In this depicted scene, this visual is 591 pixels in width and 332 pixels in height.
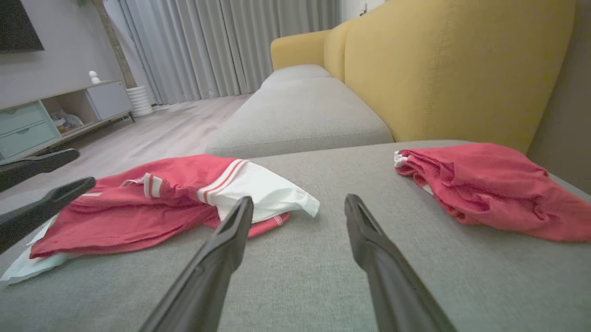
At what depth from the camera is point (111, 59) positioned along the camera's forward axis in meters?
2.778

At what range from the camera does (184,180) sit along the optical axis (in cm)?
25.8

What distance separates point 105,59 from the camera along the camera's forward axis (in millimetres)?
2679

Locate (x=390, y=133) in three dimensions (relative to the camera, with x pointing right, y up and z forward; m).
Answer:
(0.267, 0.145, 0.641)

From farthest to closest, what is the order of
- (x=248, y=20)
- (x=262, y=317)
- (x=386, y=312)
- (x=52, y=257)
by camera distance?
(x=248, y=20)
(x=52, y=257)
(x=262, y=317)
(x=386, y=312)

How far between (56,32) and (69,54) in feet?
0.682

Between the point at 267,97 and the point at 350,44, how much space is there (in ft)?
1.950

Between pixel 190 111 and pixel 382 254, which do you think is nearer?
pixel 382 254

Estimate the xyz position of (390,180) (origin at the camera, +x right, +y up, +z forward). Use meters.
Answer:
(0.127, 0.006, 0.304)

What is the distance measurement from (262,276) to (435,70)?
1.773 ft

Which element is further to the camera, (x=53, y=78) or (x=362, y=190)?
(x=53, y=78)

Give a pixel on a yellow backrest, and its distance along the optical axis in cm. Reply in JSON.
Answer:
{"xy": [452, 69], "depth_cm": 46.2}

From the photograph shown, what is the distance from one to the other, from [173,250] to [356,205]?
209mm

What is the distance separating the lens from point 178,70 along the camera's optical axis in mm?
3408

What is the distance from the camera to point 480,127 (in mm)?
514

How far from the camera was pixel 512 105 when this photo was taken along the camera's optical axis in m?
0.486

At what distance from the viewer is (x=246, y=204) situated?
101 millimetres

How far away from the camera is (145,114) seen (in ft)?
9.690
